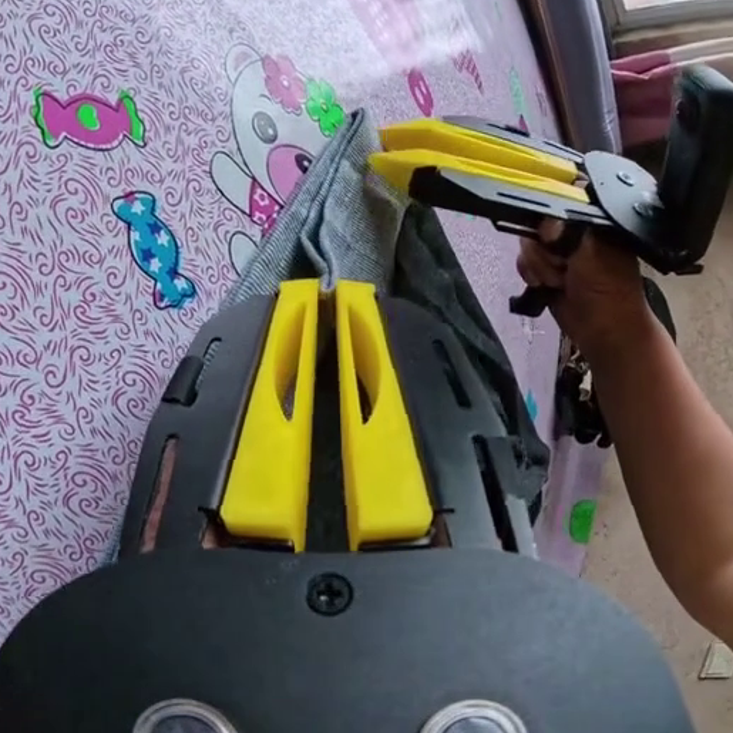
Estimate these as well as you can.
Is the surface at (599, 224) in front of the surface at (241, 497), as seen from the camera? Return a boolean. False
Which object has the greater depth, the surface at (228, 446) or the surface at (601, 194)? surface at (601, 194)
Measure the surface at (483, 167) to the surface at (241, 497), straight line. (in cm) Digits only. 18.2
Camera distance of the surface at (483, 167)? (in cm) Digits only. 17.9
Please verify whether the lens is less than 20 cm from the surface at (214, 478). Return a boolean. True
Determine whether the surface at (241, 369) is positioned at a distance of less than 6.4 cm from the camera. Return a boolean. False
